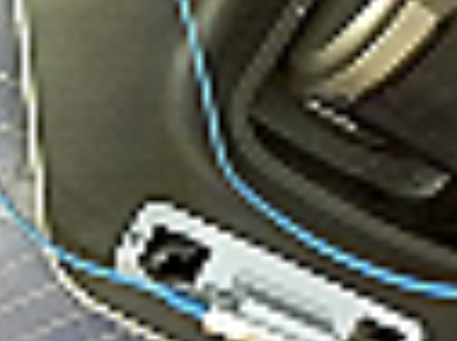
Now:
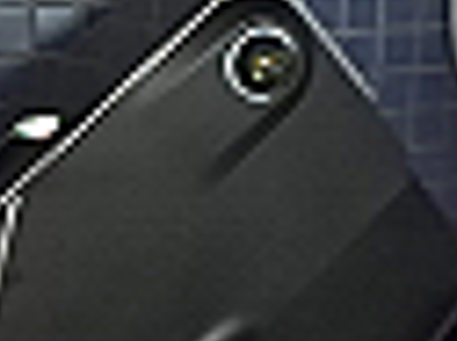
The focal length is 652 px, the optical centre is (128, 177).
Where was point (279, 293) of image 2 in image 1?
out of view
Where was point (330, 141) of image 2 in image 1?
out of view
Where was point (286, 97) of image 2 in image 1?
out of view
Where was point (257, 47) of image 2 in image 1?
out of view
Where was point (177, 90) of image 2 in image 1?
out of view
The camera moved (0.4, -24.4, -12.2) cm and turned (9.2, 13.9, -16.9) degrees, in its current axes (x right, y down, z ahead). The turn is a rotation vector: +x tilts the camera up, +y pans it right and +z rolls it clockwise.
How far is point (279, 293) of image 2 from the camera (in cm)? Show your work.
In image 1: out of view, so can't triangulate
Estimated depth ≈ 53.0 cm
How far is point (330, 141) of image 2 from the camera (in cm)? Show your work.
In image 1: out of view, so can't triangulate
Estimated depth ≈ 51.1 cm
